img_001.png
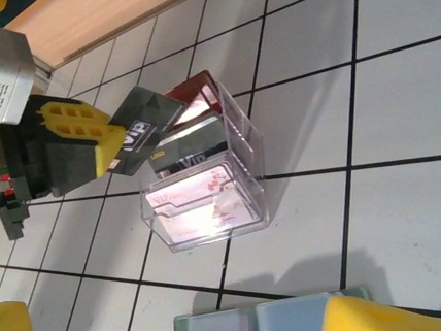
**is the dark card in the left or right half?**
left

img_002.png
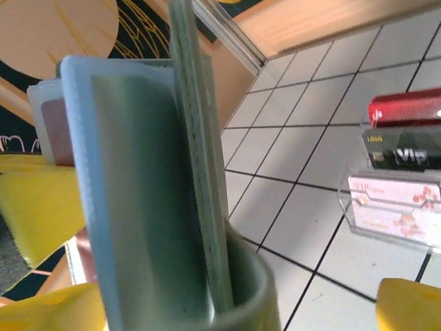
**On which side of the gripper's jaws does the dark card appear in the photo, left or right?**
right

